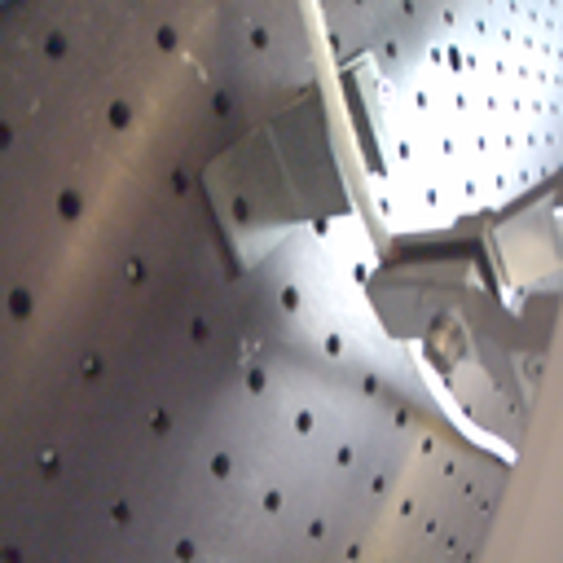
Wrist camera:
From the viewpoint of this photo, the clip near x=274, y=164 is 0.152 m away.
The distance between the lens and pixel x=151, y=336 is 0.132 m.
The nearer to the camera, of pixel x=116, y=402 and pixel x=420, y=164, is pixel x=116, y=402.
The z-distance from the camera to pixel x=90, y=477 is 0.121 m.
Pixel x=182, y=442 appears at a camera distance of 0.138 m.
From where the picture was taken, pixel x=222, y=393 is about 0.146 m away.
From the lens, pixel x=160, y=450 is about 0.134 m away.
